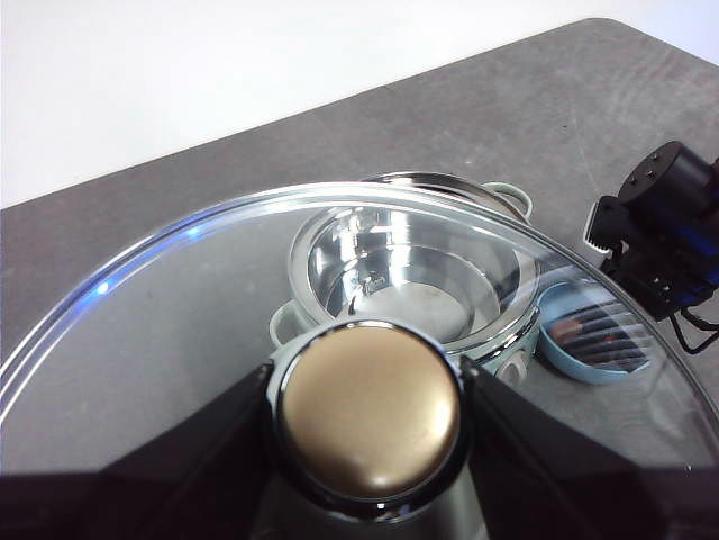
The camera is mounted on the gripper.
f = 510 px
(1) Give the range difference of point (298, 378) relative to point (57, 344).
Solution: around -6.5 cm
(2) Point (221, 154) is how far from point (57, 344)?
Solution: around 71.4 cm
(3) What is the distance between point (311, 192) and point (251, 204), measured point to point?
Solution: around 2.3 cm
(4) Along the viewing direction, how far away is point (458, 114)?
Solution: around 87.1 cm
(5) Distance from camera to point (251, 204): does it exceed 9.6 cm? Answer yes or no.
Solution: yes
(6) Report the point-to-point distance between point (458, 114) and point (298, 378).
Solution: around 83.8 cm
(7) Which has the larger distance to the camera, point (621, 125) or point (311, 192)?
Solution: point (621, 125)
